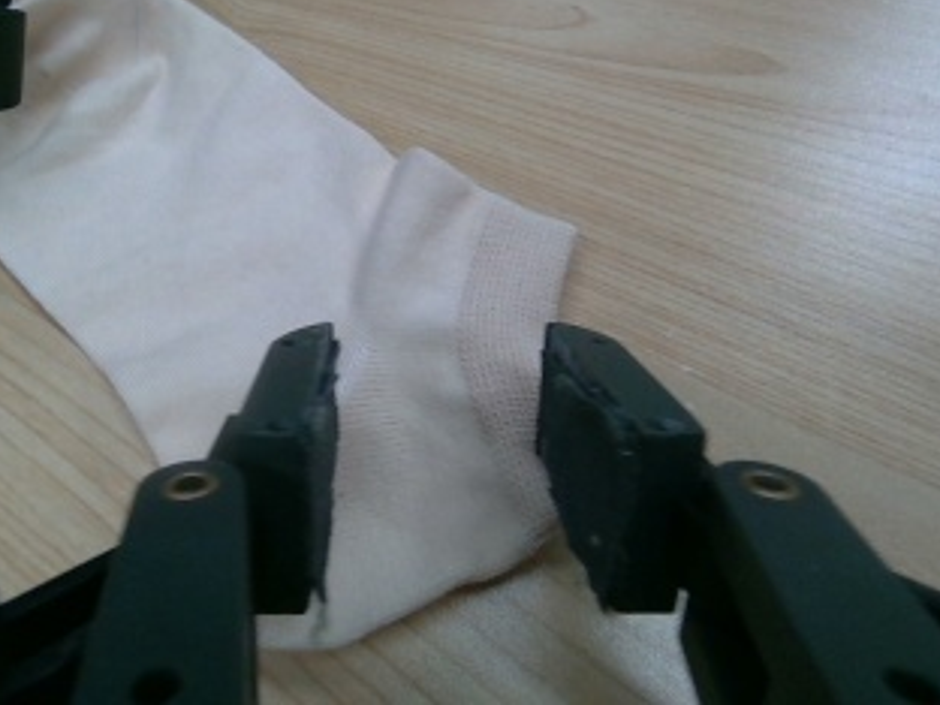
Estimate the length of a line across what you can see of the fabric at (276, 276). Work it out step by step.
True size ~ 8.4 cm
Opposite edges: (118, 387), (442, 161)
Size in pixels = sqrt((442 - 118)**2 + (387 - 161)**2) = 395 px
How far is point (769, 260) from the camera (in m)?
0.132
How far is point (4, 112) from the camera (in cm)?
18.5
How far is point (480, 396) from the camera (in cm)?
9.8
